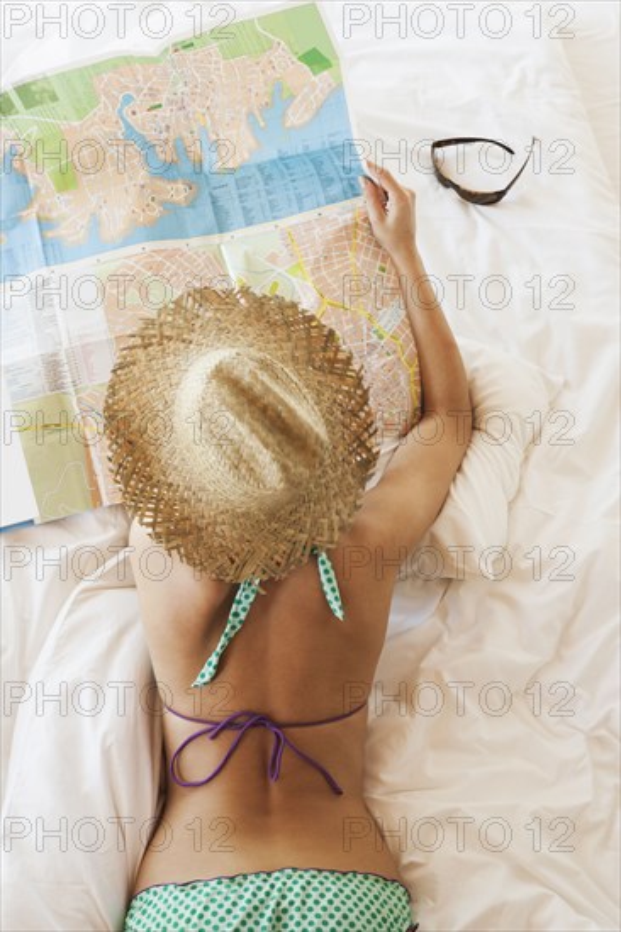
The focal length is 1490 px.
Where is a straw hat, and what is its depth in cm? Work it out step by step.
Position in the image: (240, 432)
Endpoints: (192, 290), (287, 571)
Apparent size = √((287 - 192)² + (571 - 290)²) = 297 px
Real size ≈ 36.2 cm
Depth = focal length × real size / apparent size = 1490 × 36.2 / 297 = 181.6 cm
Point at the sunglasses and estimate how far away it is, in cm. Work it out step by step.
Position in the image: (465, 190)
Endpoints: (431, 160), (518, 177)
Apparent size = √((518 - 431)² + (177 - 160)²) = 89 px
Real size ≈ 15.2 cm
Depth = focal length × real size / apparent size = 1490 × 15.2 / 89 = 254.5 cm
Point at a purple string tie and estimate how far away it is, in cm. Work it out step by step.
Position in the image: (243, 727)
Endpoints: (179, 746), (365, 704)
Apparent size = √((365 - 179)² + (746 - 704)²) = 191 px
Real size ≈ 25.8 cm
Depth = focal length × real size / apparent size = 1490 × 25.8 / 191 = 201.3 cm
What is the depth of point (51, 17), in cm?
264.0
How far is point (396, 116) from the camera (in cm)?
264.4
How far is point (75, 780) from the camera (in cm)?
203.6
